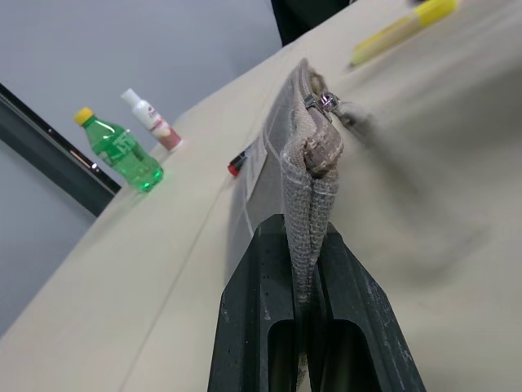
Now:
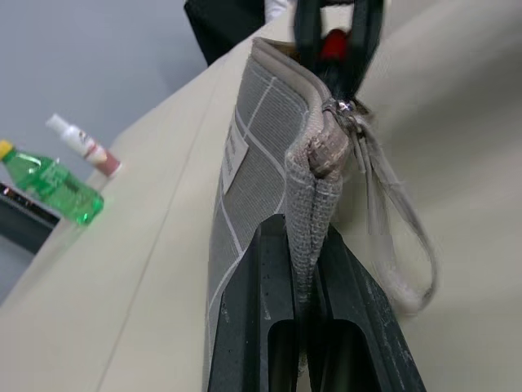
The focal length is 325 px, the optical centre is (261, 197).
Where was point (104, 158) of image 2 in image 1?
[168, 133]
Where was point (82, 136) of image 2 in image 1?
[151, 111]
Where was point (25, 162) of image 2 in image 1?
[102, 129]
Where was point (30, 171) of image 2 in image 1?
[105, 137]
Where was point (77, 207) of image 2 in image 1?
[139, 176]
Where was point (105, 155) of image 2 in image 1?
[169, 131]
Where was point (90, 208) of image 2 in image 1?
[150, 178]
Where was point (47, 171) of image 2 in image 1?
[119, 138]
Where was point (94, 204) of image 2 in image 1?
[154, 174]
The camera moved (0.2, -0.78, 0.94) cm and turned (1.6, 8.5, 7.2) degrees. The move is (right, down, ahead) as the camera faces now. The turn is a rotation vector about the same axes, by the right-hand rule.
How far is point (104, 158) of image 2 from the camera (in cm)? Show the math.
Same point in image 1: (168, 133)
Lens distortion: small
With the camera's turn undone = (168, 133) rotated by (-1.6, -8.5, -7.2) degrees = (107, 155)
Shift in x = 107 - 104 = 3 px, too small to triangulate
Depth ≈ 62.8 cm
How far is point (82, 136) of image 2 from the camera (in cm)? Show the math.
Same point in image 1: (151, 111)
Lens distortion: small
With the camera's turn undone = (151, 111) rotated by (-1.6, -8.5, -7.2) degrees = (85, 134)
Shift in x = 85 - 82 = 3 px, too small to triangulate
Depth ≈ 60.5 cm
